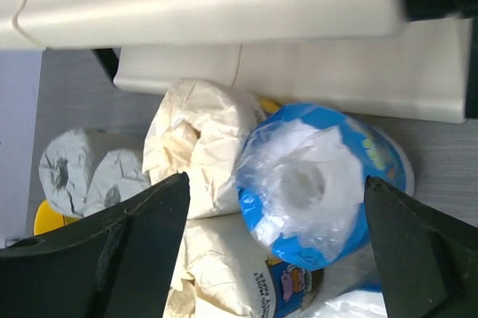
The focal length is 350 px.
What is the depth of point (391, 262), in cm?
11.3
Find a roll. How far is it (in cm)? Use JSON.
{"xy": [71, 158], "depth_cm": 38.3}
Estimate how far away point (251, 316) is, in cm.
24.5
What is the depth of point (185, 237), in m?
0.276
